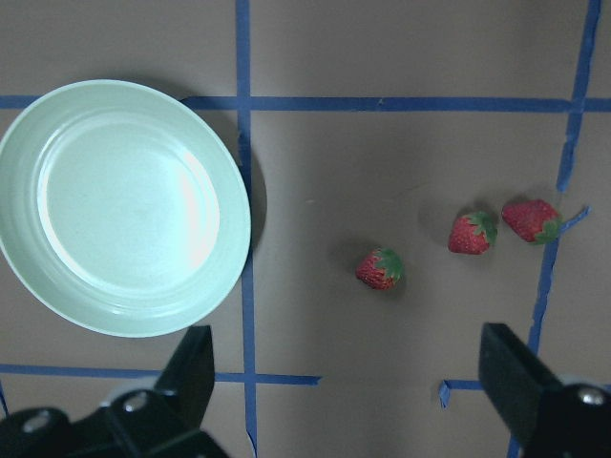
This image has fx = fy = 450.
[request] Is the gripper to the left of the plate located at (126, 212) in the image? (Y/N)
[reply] N.
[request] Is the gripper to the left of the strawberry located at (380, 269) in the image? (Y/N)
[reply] Y.
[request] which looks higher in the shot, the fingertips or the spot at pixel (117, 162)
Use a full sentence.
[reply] The spot at pixel (117, 162) is higher in the shot.
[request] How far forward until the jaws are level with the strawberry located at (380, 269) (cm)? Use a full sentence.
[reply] Along the gripper's pointing direction, the strawberry located at (380, 269) lies ahead of the fingertips by 17 centimetres.
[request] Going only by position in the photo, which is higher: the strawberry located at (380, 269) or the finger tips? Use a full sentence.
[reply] The strawberry located at (380, 269) is higher in the photo.
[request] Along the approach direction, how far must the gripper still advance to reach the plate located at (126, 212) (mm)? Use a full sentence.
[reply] Depth-wise, along the approach, the plate located at (126, 212) lies in front of the fingers by 191 millimetres.
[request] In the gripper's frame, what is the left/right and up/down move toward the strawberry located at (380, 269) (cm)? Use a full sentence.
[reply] The alignment correction needed for the strawberry located at (380, 269) in the tool frame is 3 centimetres to the right and 3 centimetres down.
